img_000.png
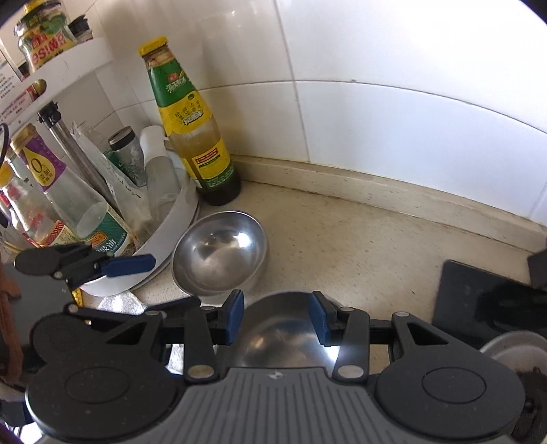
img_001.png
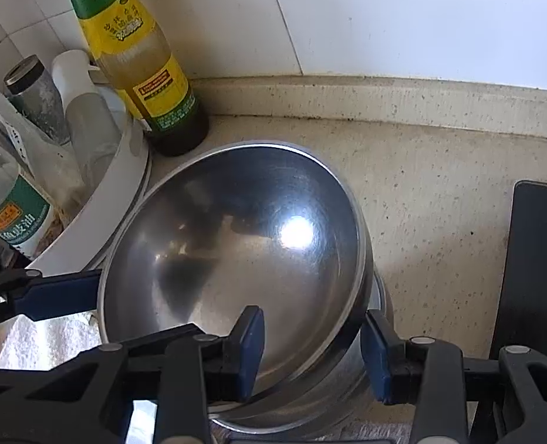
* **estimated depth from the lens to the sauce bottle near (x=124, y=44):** 0.350 meters.
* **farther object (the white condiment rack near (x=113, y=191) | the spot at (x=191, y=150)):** The spot at (x=191, y=150).
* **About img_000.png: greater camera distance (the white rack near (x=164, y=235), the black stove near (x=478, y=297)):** The white rack.
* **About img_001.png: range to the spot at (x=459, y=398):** 0.067 meters.
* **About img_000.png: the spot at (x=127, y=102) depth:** 0.413 meters.
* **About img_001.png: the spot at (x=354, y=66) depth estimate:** 0.374 meters.
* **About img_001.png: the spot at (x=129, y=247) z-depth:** 0.181 meters.
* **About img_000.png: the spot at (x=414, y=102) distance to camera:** 0.204 meters.
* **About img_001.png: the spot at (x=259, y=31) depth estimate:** 0.381 meters.
